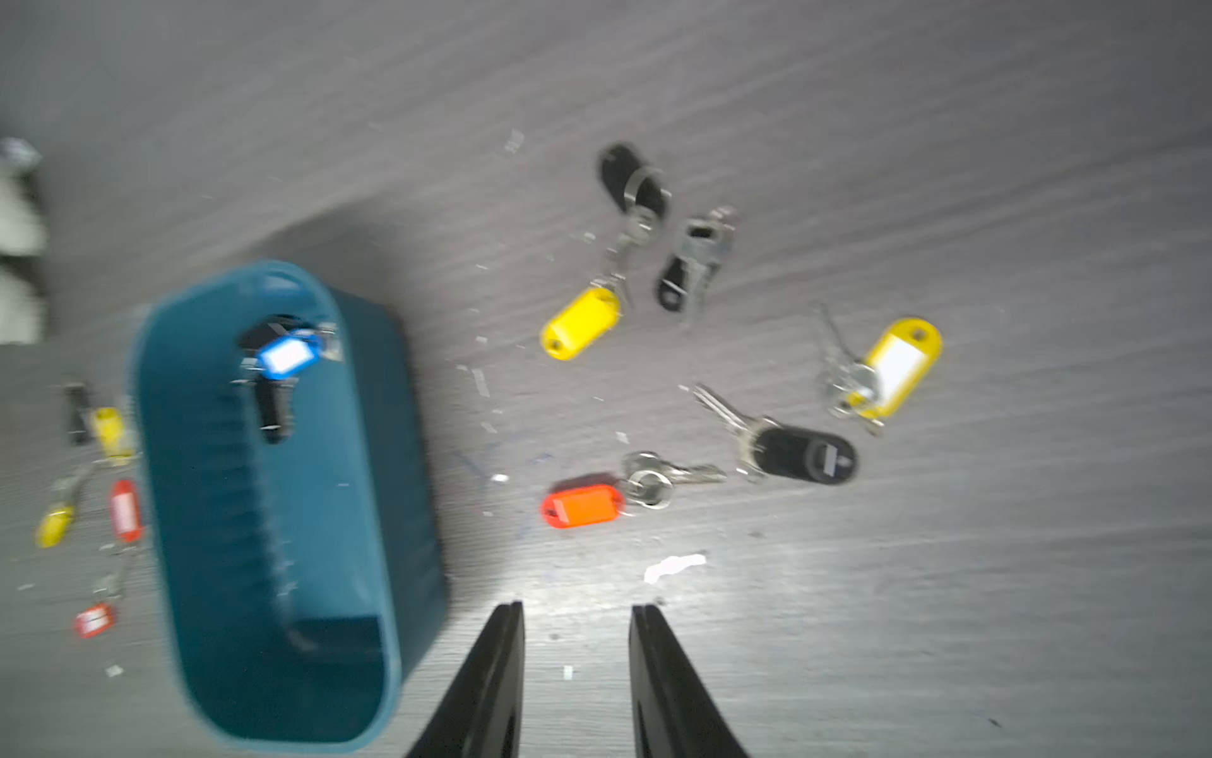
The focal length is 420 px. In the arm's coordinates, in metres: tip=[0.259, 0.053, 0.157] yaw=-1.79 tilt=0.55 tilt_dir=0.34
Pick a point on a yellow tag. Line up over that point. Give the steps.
Yellow tag: pixel (591, 314)
Going straight down, the gripper lands at: (674, 477)
Offset right in the picture ≈ -0.046 m
Offset up in the picture ≈ 0.085 m
Picture right, in the arm's axes = (cos(yaw), sin(yaw)) = (cos(-1.79), sin(-1.79)) = (-0.217, -0.976)
Picture up, in the arm's axes = (-sin(yaw), cos(yaw)) = (0.976, -0.217)
Move = offset right × picture right + offset up × picture up = -0.046 × (-0.217, -0.976) + 0.085 × (0.976, -0.217) = (0.093, 0.026) m
Goal = tip + move = (0.259, 0.053) + (0.093, 0.026) = (0.352, 0.079) m
Length of the move = √(0.093² + 0.026²) = 0.097 m
Already lined up (within 0.02 m)? 0.097 ≥ 0.02, so no
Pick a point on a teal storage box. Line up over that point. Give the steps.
Teal storage box: pixel (292, 530)
Going straight down, the gripper lands at: (674, 477)
Offset right in the picture ≈ -0.268 m
Offset up in the picture ≈ -0.051 m
Picture right, in the arm's axes = (cos(yaw), sin(yaw)) = (cos(-1.79), sin(-1.79)) = (-0.217, -0.976)
Picture up, in the arm's axes = (-sin(yaw), cos(yaw)) = (0.976, -0.217)
Move = offset right × picture right + offset up × picture up = -0.268 × (-0.217, -0.976) + (-0.051) × (0.976, -0.217) = (0.008, 0.273) m
Goal = tip + move = (0.259, 0.053) + (0.008, 0.273) = (0.267, 0.326) m
Length of the move = √(0.008² + 0.273²) = 0.273 m
Already lined up (within 0.02 m)? 0.273 ≥ 0.02, so no
